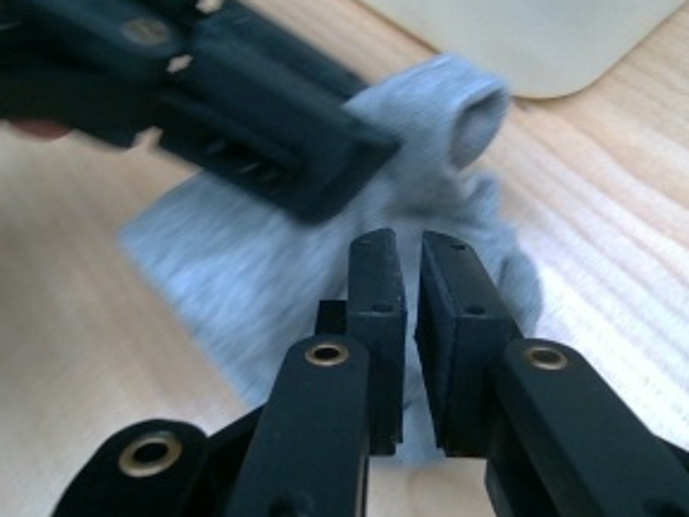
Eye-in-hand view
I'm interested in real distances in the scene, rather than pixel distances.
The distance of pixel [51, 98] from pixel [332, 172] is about 4.4 centimeters.
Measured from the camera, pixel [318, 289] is 11.5 centimeters away.
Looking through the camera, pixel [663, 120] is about 16.2 centimeters away.
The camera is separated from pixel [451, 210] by 10.5 centimeters.
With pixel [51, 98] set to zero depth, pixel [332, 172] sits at 2.3 centimeters.
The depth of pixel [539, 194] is 15.6 centimeters.
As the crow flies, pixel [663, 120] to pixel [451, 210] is 10.5 centimeters.
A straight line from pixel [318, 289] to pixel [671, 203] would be 11.0 centimeters long.
